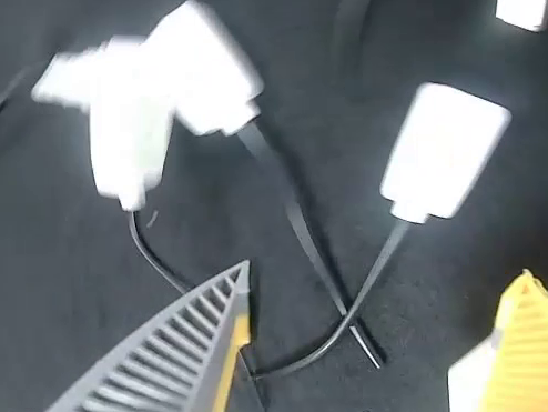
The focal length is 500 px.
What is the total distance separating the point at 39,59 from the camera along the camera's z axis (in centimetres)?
26.5

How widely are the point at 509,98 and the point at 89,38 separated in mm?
200

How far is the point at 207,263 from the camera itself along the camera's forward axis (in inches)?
10.36

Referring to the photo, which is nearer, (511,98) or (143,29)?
(511,98)

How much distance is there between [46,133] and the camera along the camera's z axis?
0.27 meters

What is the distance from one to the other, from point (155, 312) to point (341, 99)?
15.2cm

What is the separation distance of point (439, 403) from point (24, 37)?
0.28 m

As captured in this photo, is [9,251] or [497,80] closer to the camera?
[497,80]

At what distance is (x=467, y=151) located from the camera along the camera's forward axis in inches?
8.36

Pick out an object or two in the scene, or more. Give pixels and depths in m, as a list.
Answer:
- socket (444, 151): 0.215 m
- blurred plug (142, 103): 0.230 m

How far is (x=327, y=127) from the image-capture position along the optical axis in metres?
0.23

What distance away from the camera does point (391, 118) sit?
22.2 centimetres

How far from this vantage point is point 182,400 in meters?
0.09

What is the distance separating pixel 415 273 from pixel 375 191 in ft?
0.14

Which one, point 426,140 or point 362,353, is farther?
point 362,353

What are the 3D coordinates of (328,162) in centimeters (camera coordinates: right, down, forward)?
(2.6, -2.0, 23.4)

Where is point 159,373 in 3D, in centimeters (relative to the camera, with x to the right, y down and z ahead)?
(-2.1, 3.0, 9.1)

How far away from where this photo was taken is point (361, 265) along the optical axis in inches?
9.44
